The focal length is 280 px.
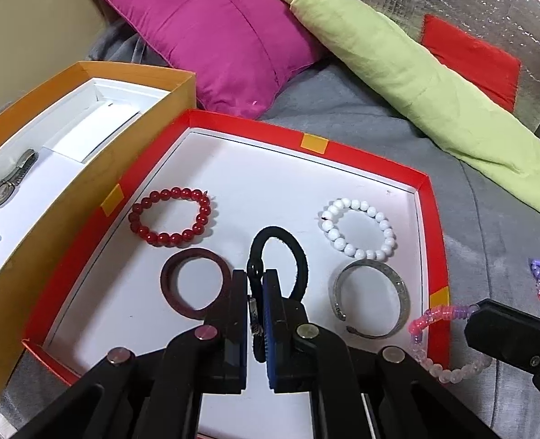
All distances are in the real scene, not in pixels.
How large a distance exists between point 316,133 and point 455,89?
1.056 ft

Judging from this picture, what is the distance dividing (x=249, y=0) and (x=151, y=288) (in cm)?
38.1

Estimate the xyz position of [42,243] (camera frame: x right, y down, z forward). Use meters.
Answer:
(-0.143, 0.018, 0.133)

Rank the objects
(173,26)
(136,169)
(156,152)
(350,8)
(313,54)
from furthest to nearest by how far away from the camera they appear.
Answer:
(313,54) > (350,8) > (173,26) > (156,152) > (136,169)

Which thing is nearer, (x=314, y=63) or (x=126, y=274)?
(x=126, y=274)

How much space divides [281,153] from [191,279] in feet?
0.53

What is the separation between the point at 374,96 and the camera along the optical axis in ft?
1.38

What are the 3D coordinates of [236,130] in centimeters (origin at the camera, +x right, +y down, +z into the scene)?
(-3.3, -9.2, 27.5)

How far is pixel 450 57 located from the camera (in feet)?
2.17

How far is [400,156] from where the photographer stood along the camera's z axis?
337 millimetres

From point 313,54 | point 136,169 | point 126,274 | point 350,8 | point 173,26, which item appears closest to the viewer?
point 126,274

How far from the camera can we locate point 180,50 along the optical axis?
27.6 cm

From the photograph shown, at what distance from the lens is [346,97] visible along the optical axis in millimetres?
415

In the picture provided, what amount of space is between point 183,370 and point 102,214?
0.525 ft

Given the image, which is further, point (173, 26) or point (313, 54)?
point (313, 54)

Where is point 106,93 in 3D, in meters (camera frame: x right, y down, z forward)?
(-0.202, -0.156, 0.279)

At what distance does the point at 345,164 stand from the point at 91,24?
43.8 cm

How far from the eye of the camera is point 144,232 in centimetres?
19.3

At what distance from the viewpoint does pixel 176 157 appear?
0.25 m

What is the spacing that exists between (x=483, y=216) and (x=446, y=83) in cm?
24.1

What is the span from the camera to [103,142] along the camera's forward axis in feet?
0.82

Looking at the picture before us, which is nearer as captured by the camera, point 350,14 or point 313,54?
point 350,14

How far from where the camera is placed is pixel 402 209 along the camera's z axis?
259mm
